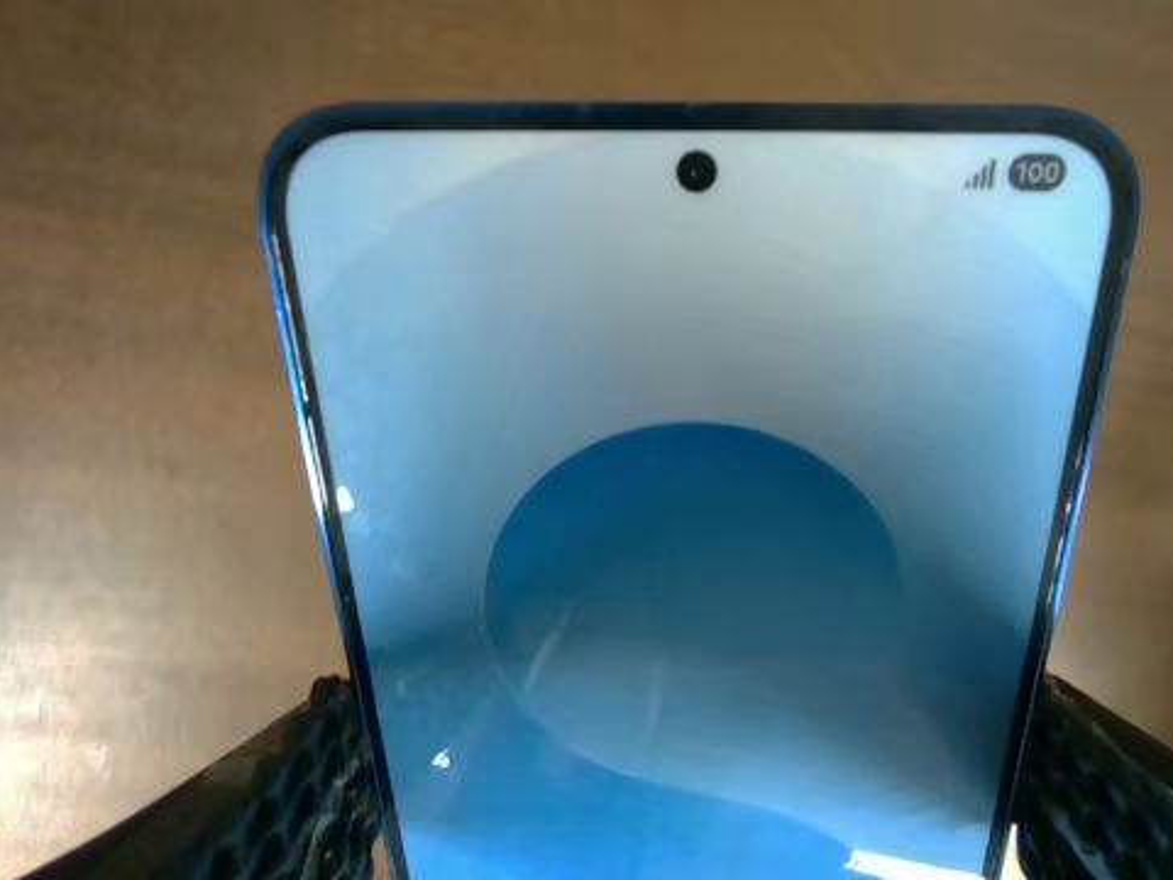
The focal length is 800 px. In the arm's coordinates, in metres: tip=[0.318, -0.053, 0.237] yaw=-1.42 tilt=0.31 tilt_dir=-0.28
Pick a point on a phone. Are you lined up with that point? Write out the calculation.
Phone: pixel (697, 338)
Where the gripper would land: (694, 722)
Offset right in the image: about -0.002 m
Offset up in the image: about 0.047 m
Image right, in the arm's axes = (cos(yaw), sin(yaw)) = (cos(-1.42), sin(-1.42)) = (0.150, -0.989)
Image up, in the arm's axes = (-sin(yaw), cos(yaw)) = (0.989, 0.150)
Move = offset right * image right + offset up * image up = -0.002 * (0.150, -0.989) + 0.047 * (0.989, 0.150) = (0.046, 0.009) m
New position = tip + move = (0.318, -0.053) + (0.046, 0.009) = (0.364, -0.044) m
Distance to move = sqrt(0.046^2 + 0.009^2) = 0.047 m
Lined up (within 0.02 m)? 0.047 >= 0.02, so no
